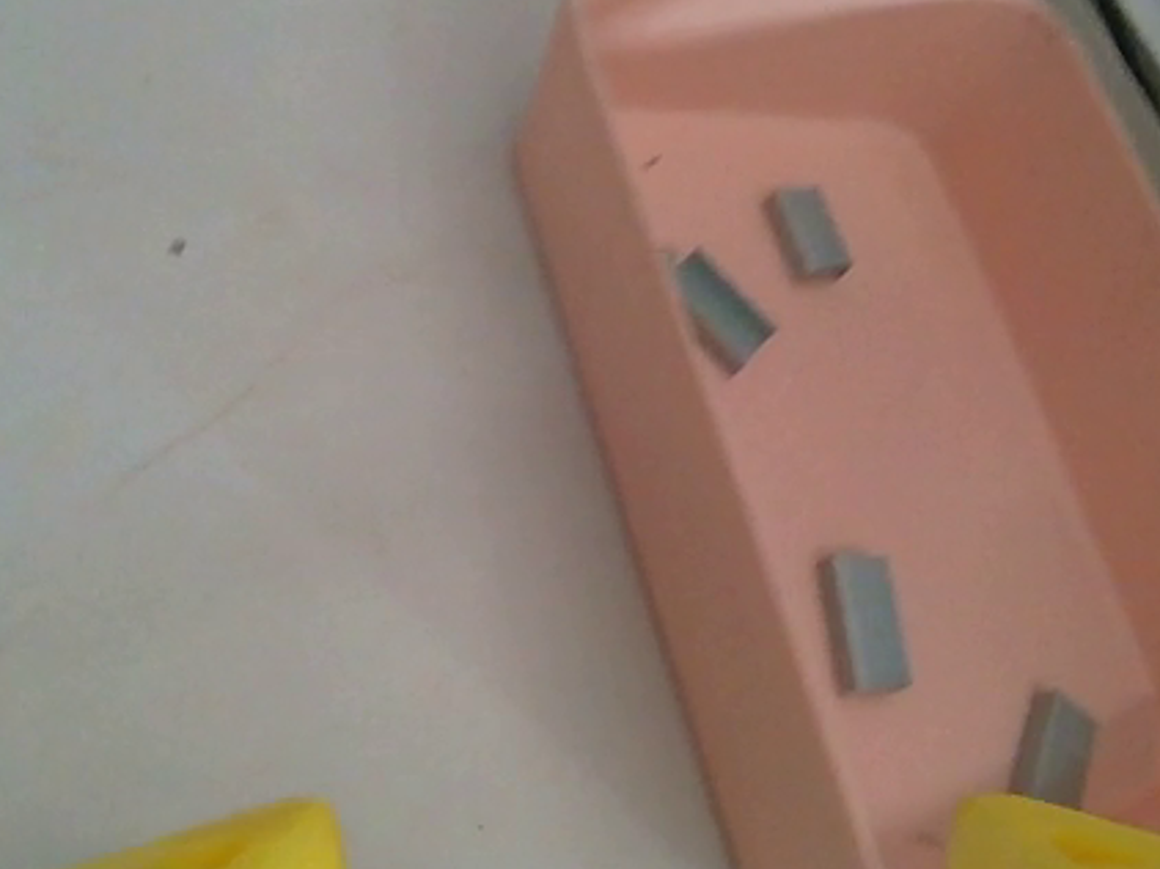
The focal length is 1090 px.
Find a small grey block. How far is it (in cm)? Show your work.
Location: (856, 576)
Endpoints: (851, 551), (877, 695)
Span in pixels = sqrt((877 - 851)**2 + (695 - 551)**2) = 146 px
Physical span ~ 2.7 cm
Distance from the camera = focal length * physical span / span in pixels = 1090 * 2.7 / 146 = 20.2 cm
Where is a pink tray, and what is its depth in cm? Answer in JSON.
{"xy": [1007, 411], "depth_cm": 24.7}
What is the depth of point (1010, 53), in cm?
24.4
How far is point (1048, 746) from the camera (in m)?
0.209
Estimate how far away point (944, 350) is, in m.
0.245
